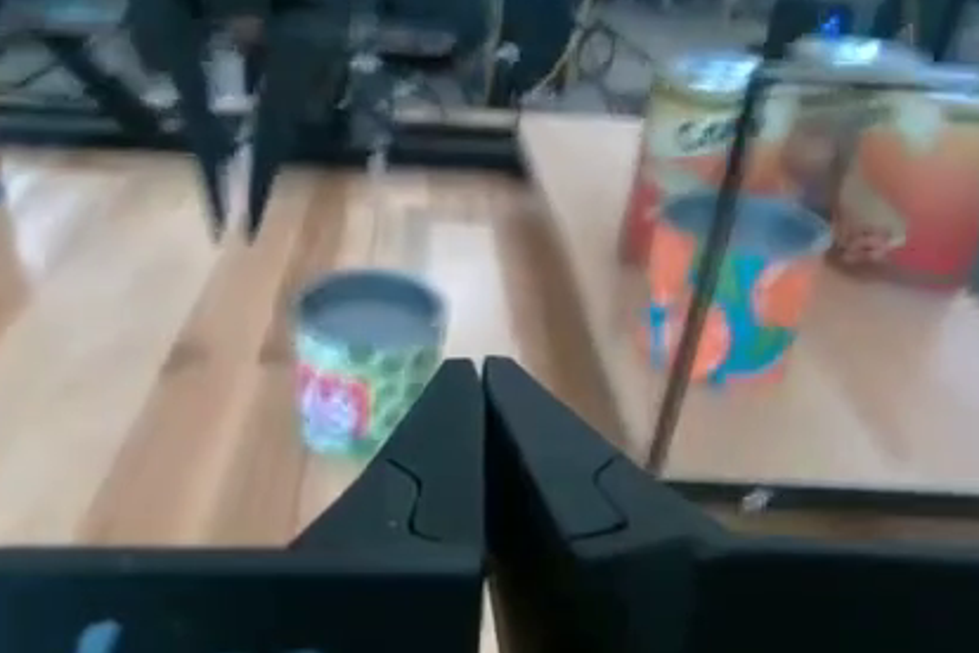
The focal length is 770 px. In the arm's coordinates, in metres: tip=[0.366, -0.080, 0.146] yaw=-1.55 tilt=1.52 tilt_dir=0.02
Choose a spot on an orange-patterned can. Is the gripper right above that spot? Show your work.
Orange-patterned can: pixel (923, 185)
Spot straight below the gripper: below the picture
Gap right in the picture: about 0.255 m
Gap up in the picture: about 0.269 m
Picture right, in the arm's axes = (cos(yaw), sin(yaw)) = (cos(-1.55), sin(-1.55)) = (0.021, -1.000)
Picture up, in the arm's axes = (-sin(yaw), cos(yaw)) = (1.000, 0.021)
Move = gap right * picture right + gap up * picture up = 0.255 * (0.021, -1.000) + 0.269 * (1.000, 0.021) = (0.274, -0.249) m
Target = tip + move = (0.366, -0.080) + (0.274, -0.249) = (0.640, -0.329) m
Length of the move = sqrt(0.274^2 + (-0.249)^2) = 0.370 m
Lined up (within 0.02 m)? 0.370 >= 0.02, so no
